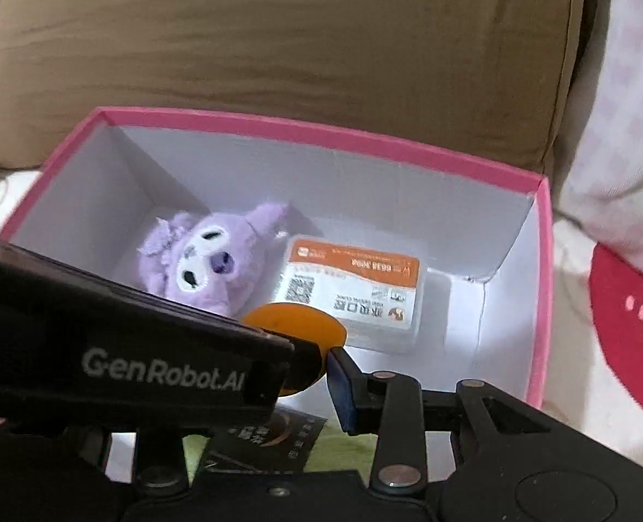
1. What's the camera's distance to the spot at pixel (x=142, y=87)? Give it in centimetres. A rough figure will do.
The spot at pixel (x=142, y=87) sits about 27 cm away.
2. does the brown pillow at (x=280, y=43) sit further than 40 cm away from the lens
No.
3. Say whether the spot at pixel (x=590, y=362) is located less than 50 cm from the camera that shot this.
Yes.
